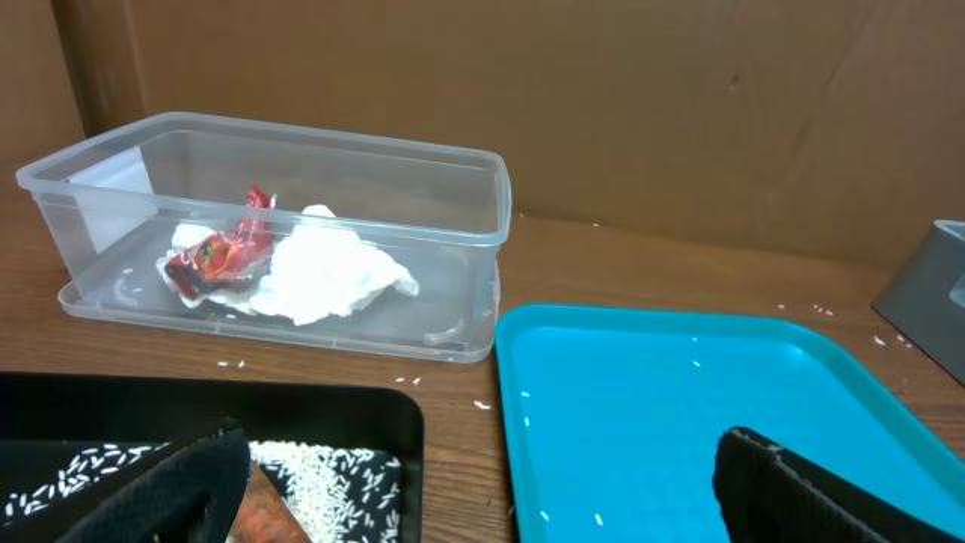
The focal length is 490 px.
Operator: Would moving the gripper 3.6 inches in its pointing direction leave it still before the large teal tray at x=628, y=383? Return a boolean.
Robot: true
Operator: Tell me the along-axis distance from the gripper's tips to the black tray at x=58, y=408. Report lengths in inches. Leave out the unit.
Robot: 4.9
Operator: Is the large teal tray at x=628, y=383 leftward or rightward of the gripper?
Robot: right
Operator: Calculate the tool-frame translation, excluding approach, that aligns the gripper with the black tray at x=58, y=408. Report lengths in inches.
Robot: left: 8.7 and down: 4.0
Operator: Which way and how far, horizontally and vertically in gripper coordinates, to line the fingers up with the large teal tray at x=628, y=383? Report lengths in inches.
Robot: right: 4.2 and down: 6.4
